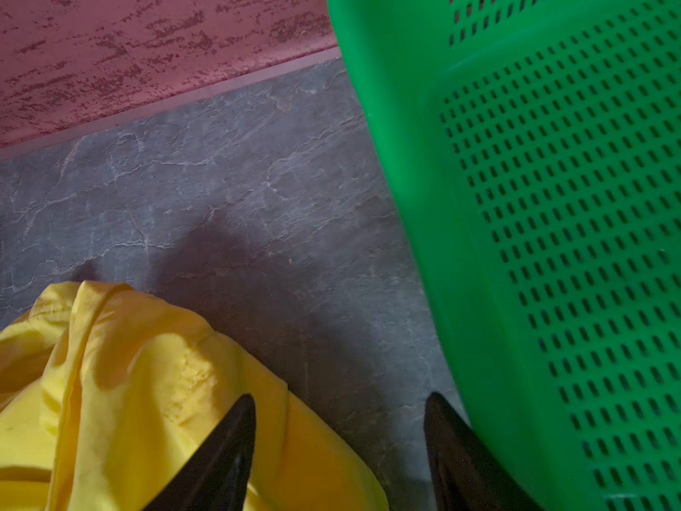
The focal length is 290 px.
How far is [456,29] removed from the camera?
0.535 feet

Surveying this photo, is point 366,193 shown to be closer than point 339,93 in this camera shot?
Yes

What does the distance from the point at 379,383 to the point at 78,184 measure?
34.2cm

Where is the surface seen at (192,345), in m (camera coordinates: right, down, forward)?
(-0.073, 0.041, 0.142)

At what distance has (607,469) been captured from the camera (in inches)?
5.15

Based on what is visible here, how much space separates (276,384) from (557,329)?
14.8 cm

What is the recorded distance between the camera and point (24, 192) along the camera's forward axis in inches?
12.17

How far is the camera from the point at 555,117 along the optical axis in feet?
0.53

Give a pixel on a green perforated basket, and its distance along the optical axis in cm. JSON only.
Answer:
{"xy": [595, 222], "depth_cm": 14.7}

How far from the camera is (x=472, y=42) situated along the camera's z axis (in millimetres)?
172

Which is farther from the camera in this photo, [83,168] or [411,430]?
[83,168]

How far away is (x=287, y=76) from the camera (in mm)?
240

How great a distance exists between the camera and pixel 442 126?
17.6 cm

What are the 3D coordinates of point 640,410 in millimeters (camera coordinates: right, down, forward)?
(134, 65, 131)

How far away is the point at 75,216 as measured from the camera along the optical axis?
279 millimetres

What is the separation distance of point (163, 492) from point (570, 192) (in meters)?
0.20

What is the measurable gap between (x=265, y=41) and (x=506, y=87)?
0.650 ft

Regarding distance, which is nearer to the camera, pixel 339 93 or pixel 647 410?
pixel 647 410
